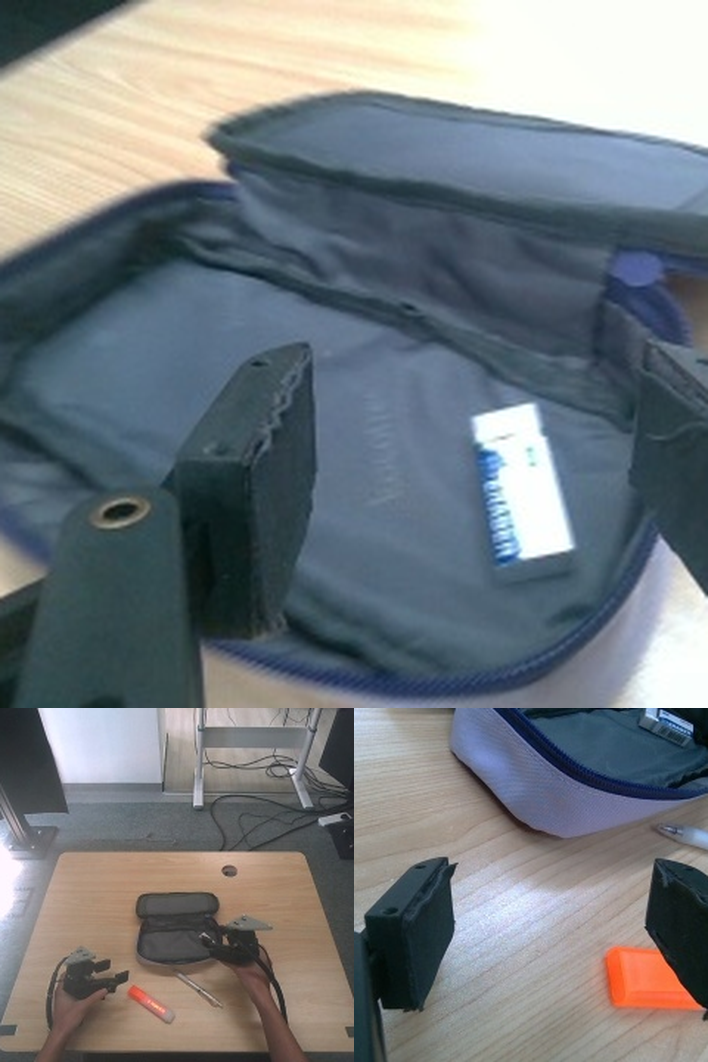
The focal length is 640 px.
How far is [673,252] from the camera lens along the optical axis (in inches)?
6.27

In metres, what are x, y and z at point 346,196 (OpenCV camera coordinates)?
(-0.002, -0.056, 0.228)

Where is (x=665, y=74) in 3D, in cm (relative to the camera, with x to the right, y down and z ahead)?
(15.0, -13.5, 29.4)

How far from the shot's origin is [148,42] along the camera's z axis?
45.7 centimetres

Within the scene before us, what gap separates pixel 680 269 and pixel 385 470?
0.314 ft

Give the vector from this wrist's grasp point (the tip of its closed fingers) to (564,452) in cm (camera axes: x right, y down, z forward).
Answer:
(3.6, 2.0, 5.6)

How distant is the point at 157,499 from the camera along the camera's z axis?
70 millimetres

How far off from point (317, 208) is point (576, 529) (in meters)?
0.146

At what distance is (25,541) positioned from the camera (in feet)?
0.487

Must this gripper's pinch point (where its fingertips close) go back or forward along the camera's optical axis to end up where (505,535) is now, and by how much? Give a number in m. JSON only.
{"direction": "forward", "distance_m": 0.035}

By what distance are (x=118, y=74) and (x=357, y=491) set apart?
365mm

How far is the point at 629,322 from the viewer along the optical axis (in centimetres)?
16.5

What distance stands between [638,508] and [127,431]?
0.488 feet

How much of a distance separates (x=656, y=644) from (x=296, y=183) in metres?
0.187

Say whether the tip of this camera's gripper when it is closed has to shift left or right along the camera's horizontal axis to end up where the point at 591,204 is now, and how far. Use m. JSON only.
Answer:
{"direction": "right", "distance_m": 0.044}

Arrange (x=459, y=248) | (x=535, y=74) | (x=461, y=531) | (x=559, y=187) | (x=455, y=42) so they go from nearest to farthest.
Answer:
(x=461, y=531) → (x=559, y=187) → (x=459, y=248) → (x=535, y=74) → (x=455, y=42)

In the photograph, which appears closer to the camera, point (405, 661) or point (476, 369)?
point (405, 661)

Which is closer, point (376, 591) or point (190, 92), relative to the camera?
point (376, 591)

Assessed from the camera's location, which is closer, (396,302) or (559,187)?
(559,187)

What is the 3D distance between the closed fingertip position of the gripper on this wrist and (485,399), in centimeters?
7.8

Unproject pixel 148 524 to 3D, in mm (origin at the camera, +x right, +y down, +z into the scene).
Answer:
(-20, 17, 67)

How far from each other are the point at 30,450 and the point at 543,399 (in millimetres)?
150

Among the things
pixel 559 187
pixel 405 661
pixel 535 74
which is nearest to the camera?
pixel 405 661

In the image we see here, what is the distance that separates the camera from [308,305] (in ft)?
0.754

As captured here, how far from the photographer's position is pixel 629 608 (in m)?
0.114

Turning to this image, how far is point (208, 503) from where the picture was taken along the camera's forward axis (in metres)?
0.072

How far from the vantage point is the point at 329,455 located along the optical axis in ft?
0.609
